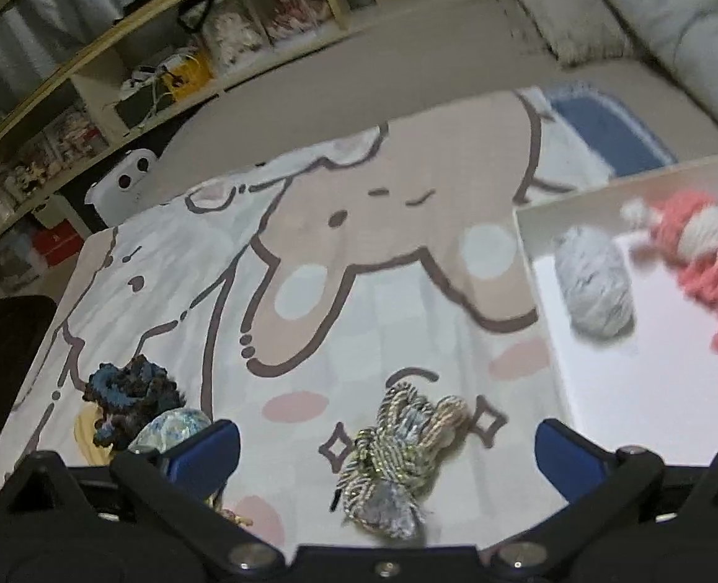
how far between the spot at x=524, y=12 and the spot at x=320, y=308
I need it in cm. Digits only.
67.8
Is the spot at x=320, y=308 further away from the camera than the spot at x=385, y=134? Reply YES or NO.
NO.
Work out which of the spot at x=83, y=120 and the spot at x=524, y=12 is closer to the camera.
spot at x=524, y=12
